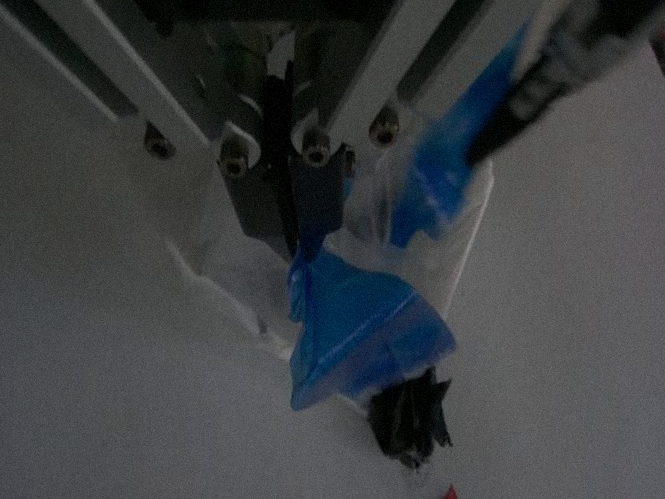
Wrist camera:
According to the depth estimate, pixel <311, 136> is 8.5cm from the camera.
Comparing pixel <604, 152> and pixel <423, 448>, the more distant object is pixel <604, 152>.
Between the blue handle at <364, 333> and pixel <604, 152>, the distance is 64.3cm.
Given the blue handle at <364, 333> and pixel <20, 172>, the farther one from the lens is pixel <20, 172>.
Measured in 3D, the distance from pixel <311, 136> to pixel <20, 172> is 32.0cm.
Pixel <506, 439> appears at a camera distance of 39.6cm.
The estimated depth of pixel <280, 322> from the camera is 27.1cm.
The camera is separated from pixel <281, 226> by 11.8cm.
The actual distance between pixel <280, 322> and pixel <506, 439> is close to 30.4cm.
